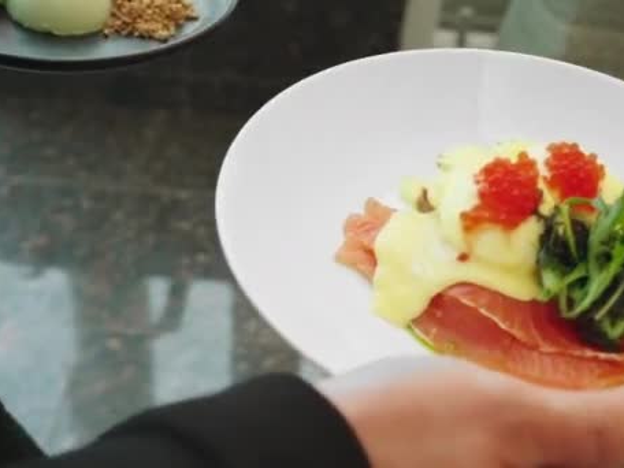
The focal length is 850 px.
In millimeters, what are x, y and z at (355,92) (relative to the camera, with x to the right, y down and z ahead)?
(35, -115, 689)

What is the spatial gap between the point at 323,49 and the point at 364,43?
2.4 inches

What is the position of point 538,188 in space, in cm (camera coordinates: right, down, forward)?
(16, -3, 62)

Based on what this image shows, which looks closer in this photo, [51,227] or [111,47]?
[111,47]

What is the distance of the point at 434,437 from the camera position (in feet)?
1.01

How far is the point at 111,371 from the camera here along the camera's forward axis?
3.24ft

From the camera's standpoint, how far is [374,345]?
568 mm

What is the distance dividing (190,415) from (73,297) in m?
0.83

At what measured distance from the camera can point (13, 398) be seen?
96cm

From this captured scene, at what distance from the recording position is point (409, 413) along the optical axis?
31 centimetres

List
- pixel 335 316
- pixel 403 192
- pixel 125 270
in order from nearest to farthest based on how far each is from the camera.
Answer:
pixel 335 316 < pixel 403 192 < pixel 125 270

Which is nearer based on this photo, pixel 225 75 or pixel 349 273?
pixel 349 273

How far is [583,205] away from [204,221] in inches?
25.0

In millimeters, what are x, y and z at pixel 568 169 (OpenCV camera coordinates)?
(183, -46, 611)

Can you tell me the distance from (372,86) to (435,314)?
0.20 m

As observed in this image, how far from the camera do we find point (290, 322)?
1.75 ft

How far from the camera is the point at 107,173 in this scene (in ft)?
3.92

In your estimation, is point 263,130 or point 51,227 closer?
point 263,130

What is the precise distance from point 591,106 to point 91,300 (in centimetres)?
64

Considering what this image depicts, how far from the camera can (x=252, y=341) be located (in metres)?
1.03

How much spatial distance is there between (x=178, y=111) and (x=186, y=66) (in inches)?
2.9

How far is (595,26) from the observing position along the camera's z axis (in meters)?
1.02

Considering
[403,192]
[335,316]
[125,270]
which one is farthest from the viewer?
[125,270]
